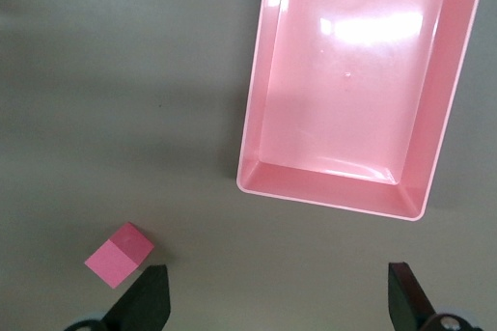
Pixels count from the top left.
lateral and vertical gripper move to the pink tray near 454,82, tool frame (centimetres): right: 19.3, up: 8.7
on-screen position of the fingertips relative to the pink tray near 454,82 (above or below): below
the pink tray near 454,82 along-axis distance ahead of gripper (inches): 11.4
